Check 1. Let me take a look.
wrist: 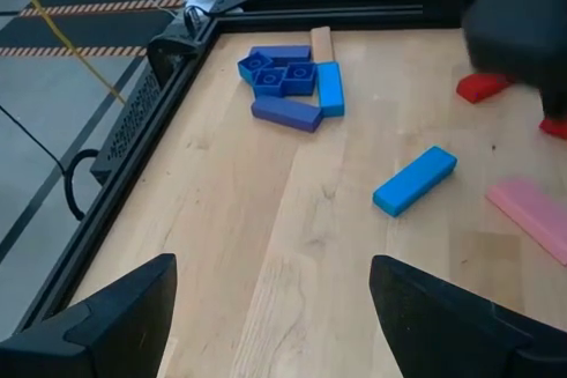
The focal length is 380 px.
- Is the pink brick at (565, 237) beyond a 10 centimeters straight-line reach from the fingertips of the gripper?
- yes
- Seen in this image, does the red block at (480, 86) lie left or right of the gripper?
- right
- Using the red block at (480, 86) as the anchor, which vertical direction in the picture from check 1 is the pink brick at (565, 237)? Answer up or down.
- down
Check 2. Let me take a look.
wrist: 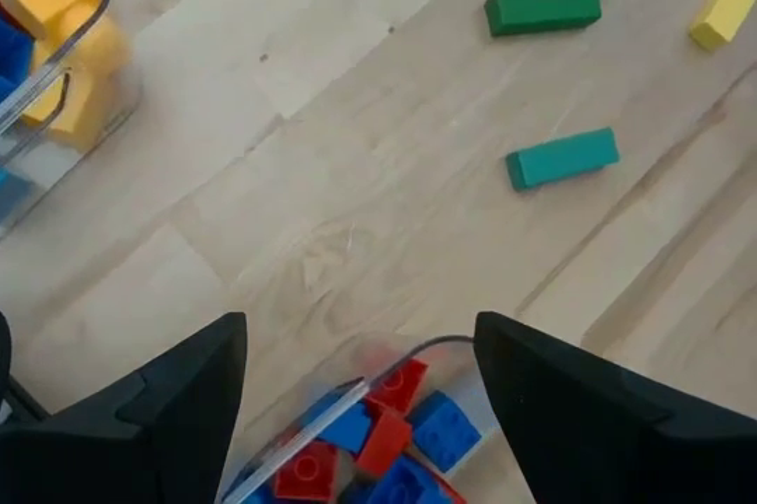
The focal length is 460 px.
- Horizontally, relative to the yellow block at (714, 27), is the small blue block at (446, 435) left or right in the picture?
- left
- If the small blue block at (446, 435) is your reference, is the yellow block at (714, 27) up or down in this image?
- up
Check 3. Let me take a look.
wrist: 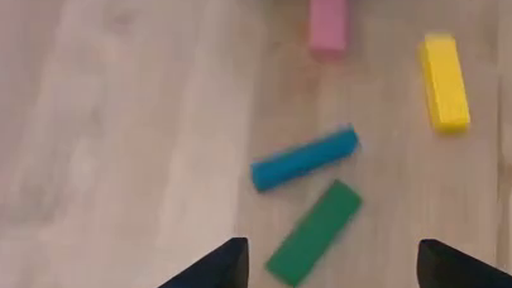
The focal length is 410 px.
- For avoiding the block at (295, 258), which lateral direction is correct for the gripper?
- right
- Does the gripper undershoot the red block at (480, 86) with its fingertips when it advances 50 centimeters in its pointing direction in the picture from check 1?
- no
